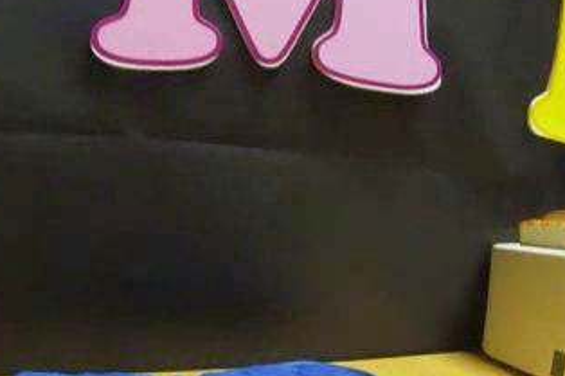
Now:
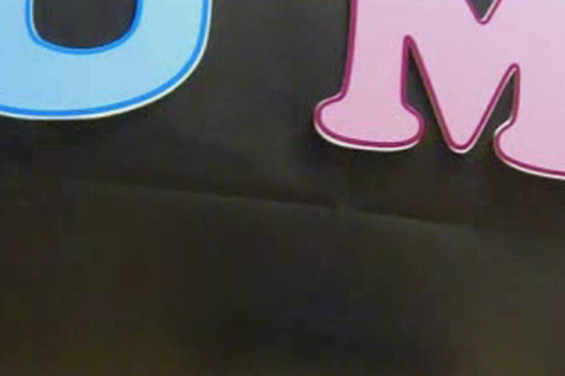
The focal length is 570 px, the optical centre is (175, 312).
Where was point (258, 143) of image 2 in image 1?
[35, 75]
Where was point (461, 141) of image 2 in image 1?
[271, 54]
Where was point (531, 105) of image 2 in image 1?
[358, 13]
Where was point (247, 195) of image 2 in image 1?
[20, 133]
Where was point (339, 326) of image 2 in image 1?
[142, 271]
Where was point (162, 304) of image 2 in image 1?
out of view
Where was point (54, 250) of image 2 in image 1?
out of view
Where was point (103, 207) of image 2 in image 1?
out of view
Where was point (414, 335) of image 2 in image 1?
[234, 277]
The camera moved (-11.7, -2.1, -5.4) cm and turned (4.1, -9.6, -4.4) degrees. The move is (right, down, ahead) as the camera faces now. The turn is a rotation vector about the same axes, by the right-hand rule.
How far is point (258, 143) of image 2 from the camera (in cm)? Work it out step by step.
Match in image 1: (35, 75)
Lens distortion: too large to triangulate
Depth by eye ~ 54.6 cm
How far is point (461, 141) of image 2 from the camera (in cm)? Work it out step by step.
Match in image 1: (271, 54)
Lens distortion: too large to triangulate
Depth by eye ~ 54.5 cm
